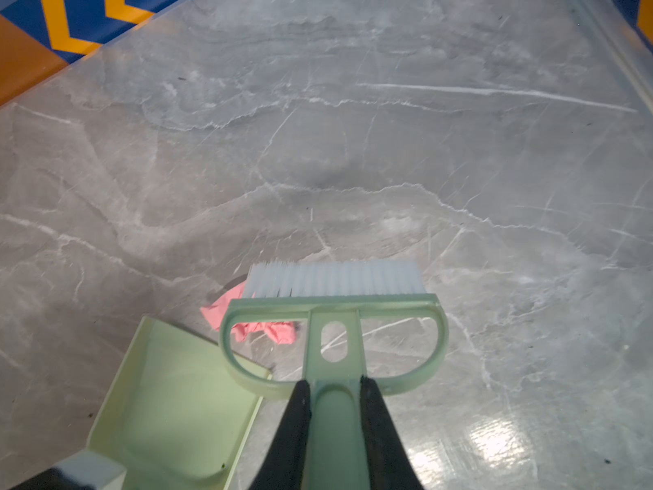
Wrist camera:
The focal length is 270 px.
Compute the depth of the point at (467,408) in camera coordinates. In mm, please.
It's roughly 210 millimeters from the lens.
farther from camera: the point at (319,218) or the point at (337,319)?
Looks like the point at (319,218).
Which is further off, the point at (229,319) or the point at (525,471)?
I'd go with the point at (525,471).
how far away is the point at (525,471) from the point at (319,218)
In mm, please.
I'd say 237 millimeters.
